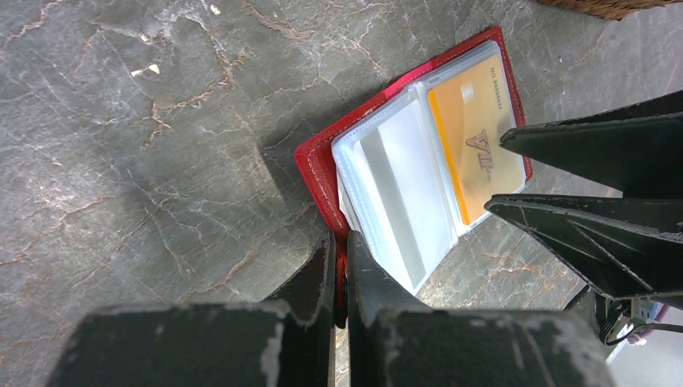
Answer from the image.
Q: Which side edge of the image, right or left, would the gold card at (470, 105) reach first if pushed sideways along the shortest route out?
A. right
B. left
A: A.
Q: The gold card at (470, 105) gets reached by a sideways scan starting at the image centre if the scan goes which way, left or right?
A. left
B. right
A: B.
